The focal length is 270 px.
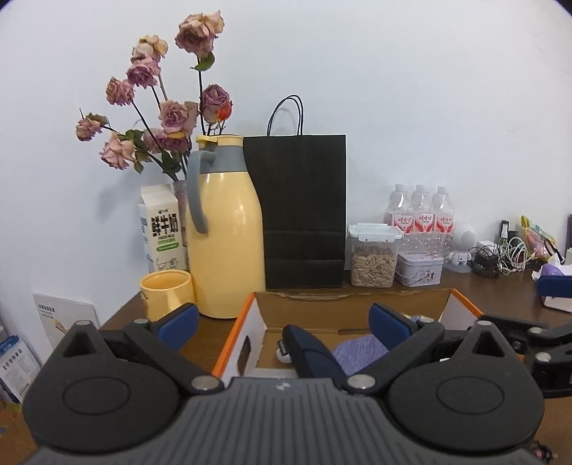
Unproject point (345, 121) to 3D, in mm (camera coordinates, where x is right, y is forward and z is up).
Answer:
(152, 605, 291)

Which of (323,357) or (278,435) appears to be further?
(323,357)

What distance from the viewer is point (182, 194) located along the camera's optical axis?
1.719 ft

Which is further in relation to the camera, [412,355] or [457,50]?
[457,50]

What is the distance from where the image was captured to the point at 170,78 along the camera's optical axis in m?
0.583

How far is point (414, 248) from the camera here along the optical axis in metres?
0.619

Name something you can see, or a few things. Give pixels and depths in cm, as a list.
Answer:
- yellow jug (225, 243): 42.1 cm
- dark navy pouch (311, 352): 25.9 cm
- tin (418, 272): 54.8 cm
- seed container (374, 258): 54.7 cm
- purple cloth (358, 352): 31.9 cm
- black paper bag (304, 215): 55.5 cm

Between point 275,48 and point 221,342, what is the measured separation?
0.678m

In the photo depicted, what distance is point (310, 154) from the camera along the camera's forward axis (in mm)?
525

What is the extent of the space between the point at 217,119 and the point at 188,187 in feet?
0.431

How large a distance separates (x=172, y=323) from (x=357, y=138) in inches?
24.68

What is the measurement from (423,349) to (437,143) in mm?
713

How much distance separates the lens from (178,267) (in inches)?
21.22

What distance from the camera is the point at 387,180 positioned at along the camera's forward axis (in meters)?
0.637

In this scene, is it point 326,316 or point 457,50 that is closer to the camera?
point 326,316

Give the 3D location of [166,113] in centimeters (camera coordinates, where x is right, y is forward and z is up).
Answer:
(-21.0, 40.6, 22.4)

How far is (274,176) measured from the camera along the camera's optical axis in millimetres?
547

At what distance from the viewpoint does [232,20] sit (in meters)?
0.538
